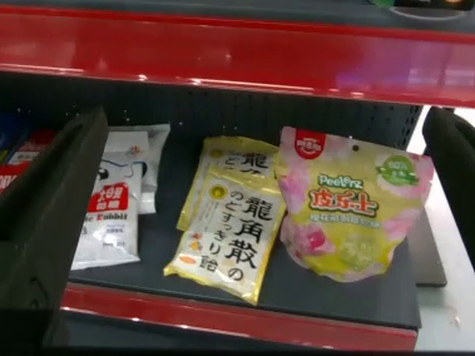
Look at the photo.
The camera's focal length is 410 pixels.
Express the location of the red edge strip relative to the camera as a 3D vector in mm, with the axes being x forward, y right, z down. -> (553, 7, 246)
